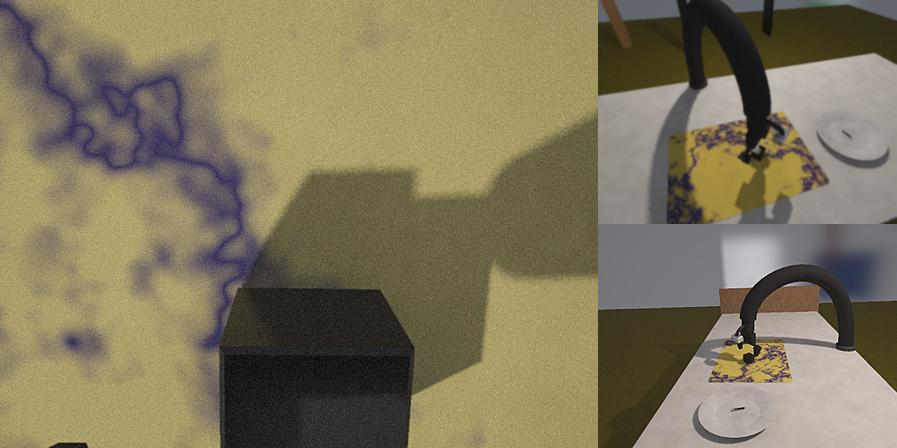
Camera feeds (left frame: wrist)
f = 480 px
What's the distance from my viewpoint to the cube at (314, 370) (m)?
The depth is 0.086 meters.
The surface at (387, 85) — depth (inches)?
Somewhere near 4.4 inches.
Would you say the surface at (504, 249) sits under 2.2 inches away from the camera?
Nope
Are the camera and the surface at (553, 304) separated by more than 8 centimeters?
Yep
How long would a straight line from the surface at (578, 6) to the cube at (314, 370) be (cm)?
Looks like 10.0 centimeters.
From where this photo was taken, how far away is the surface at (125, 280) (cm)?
Around 11.9 centimeters.
